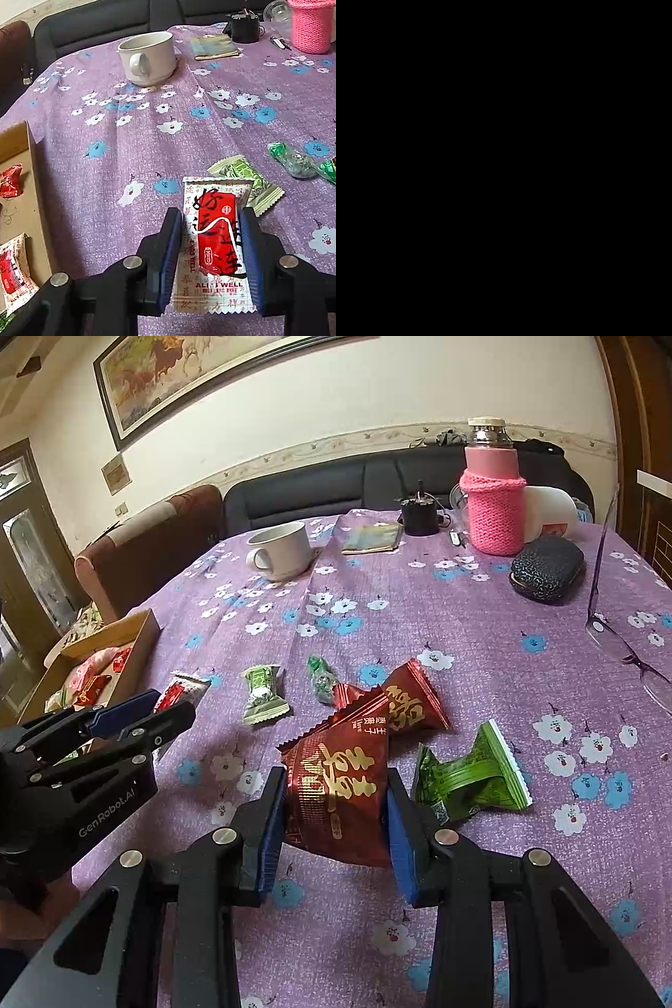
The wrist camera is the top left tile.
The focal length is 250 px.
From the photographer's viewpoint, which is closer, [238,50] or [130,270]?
[130,270]

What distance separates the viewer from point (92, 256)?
0.176 m

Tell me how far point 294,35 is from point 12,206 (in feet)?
1.670

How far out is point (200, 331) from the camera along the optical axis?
0.407ft

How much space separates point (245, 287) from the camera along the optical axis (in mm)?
96

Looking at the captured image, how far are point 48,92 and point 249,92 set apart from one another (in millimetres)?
362

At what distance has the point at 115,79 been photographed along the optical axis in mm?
408

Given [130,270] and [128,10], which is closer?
[130,270]

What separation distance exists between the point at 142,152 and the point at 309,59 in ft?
1.058

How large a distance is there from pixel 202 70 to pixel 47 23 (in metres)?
1.508

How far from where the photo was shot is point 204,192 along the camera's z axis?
5.01 inches

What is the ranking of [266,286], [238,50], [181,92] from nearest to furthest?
[266,286] → [181,92] → [238,50]

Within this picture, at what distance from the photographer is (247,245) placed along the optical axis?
3.68 inches

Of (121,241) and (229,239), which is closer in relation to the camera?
(229,239)

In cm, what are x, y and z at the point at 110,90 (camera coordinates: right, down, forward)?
(-9.5, -12.1, 37.6)

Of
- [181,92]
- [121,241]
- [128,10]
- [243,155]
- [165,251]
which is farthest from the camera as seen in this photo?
[128,10]

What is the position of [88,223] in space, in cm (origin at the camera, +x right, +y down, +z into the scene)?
(-6.8, 4.7, 19.8)

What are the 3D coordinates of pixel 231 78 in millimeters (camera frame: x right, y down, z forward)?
(87, -125, 322)

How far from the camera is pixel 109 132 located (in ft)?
0.925

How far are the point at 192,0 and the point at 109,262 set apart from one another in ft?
4.663

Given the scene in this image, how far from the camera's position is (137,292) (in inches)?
3.00

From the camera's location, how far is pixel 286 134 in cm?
22.5

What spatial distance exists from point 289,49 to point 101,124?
0.358 meters
